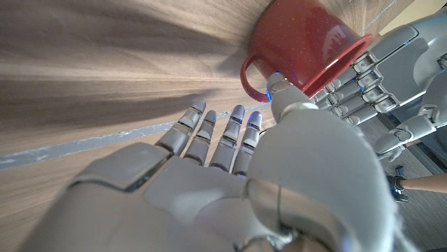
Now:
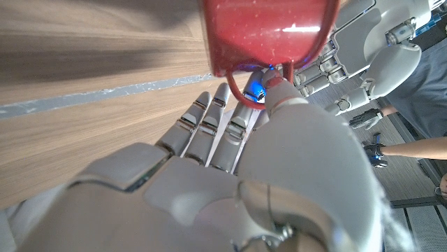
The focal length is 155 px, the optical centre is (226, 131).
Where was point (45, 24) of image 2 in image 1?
[72, 70]
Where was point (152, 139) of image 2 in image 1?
hidden
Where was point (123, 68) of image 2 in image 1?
[143, 109]
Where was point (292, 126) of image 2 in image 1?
moved
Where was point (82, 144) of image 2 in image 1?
hidden
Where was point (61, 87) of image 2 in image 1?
[77, 132]
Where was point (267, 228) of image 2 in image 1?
moved
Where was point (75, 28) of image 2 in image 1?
[101, 72]
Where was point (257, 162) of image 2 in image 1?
moved
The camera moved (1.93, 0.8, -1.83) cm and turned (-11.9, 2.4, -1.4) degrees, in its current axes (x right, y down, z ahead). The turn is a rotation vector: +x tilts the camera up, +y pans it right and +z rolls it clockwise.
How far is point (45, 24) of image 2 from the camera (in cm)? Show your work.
Match in image 1: (72, 70)
Lens distortion: small, but non-square pixels can throw off triangulation
Depth by eye ≈ 10.0 cm
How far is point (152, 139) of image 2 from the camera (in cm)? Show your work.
Match in image 1: hidden, so can't triangulate
Depth by eye ≈ 40.6 cm
